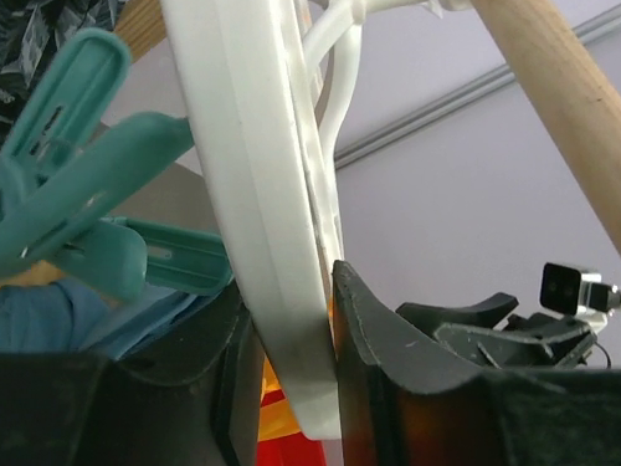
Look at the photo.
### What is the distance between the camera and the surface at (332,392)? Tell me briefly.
Close to 12.7cm.

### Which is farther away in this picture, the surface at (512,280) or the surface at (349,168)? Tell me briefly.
The surface at (349,168) is the more distant one.

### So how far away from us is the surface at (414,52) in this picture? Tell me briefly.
Roughly 87.9cm from the viewpoint.

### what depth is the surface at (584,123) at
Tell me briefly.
The surface at (584,123) sits about 17.9cm away.

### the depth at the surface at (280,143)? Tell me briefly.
About 8.9cm.

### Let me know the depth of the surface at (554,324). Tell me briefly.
38.5cm from the camera.

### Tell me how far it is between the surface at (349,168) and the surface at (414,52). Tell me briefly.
roughly 26.6cm

